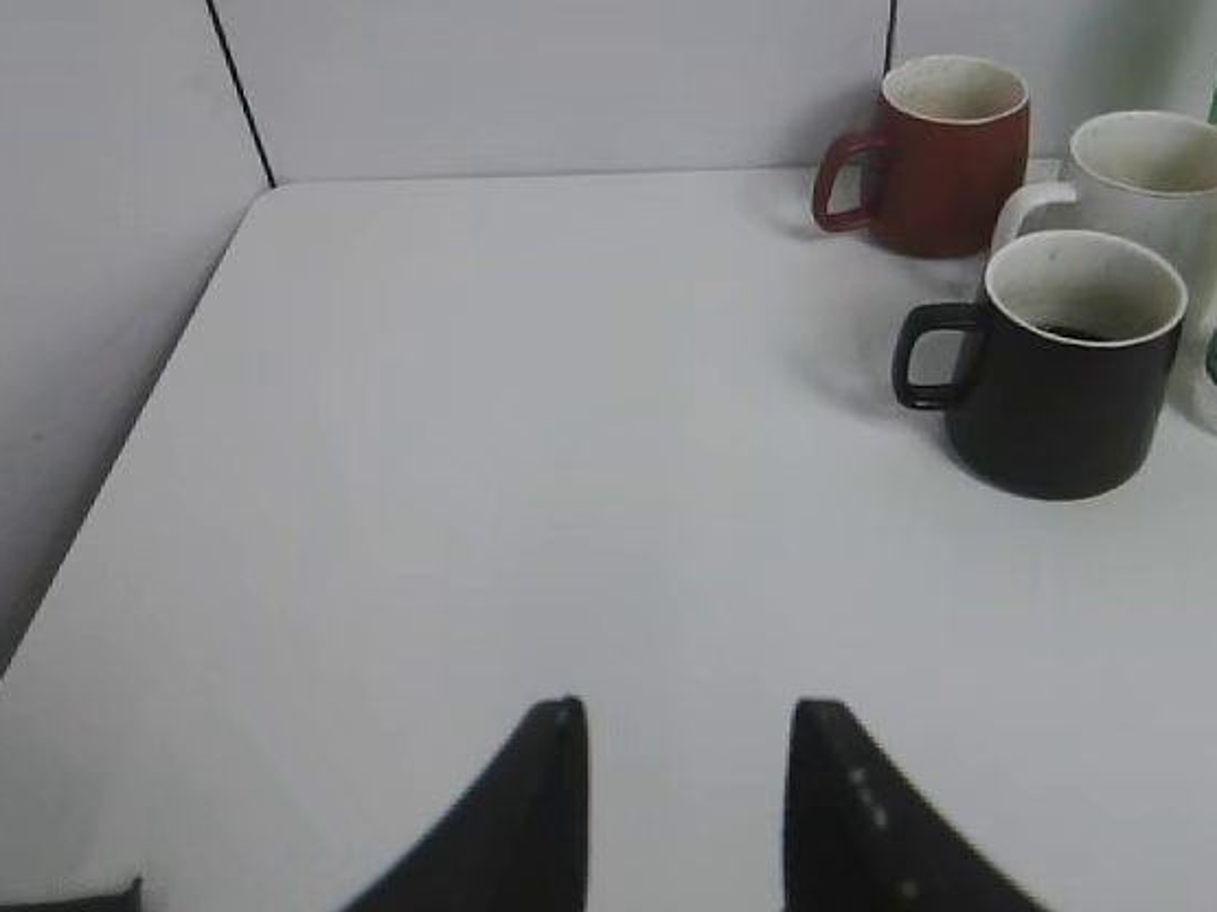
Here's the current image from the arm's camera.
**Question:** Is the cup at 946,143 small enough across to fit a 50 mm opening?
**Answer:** No

